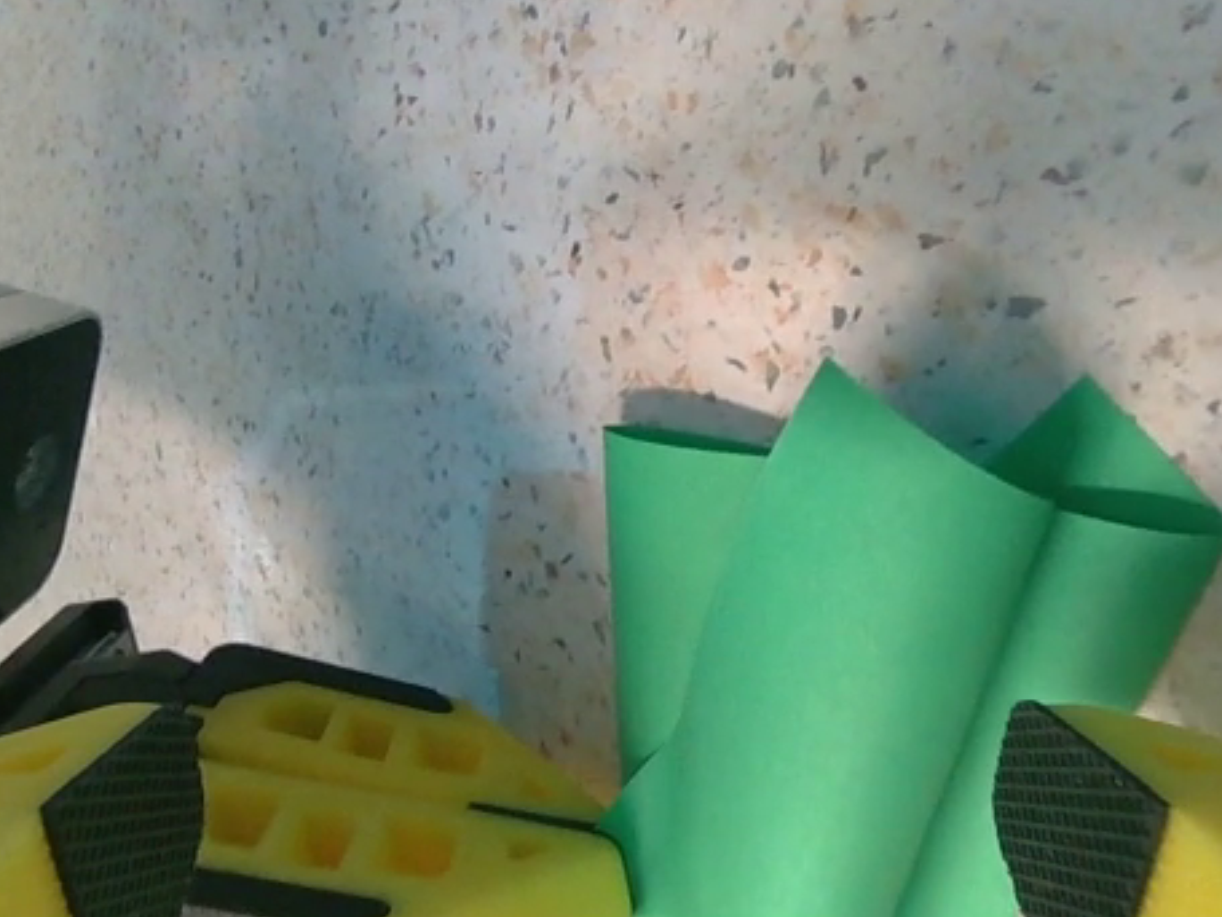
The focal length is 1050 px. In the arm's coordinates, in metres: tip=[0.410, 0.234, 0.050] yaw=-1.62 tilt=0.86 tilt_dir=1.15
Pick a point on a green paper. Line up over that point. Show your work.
Green paper: pixel (837, 604)
Spot straight below the gripper: (775, 667)
Gap right in the image ≈ 0.007 m
Gap up in the image ≈ 0.009 m
Image right, in the arm's axes = (cos(yaw), sin(yaw)) = (cos(-1.62), sin(-1.62)) = (-0.049, -0.999)
Image up, in the arm's axes = (-sin(yaw), cos(yaw)) = (0.999, -0.049)
Move = gap right × image right + gap up × image up = 0.007 × (-0.049, -0.999) + 0.009 × (0.999, -0.049) = (0.009, -0.007) m
Target = tip + move = (0.410, 0.234) + (0.009, -0.007) = (0.419, 0.227) m
Distance to move = √(0.009² + (-0.007)²) = 0.011 m
Lined up before the move (within 0.02 m)? 0.011 < 0.02, so yes
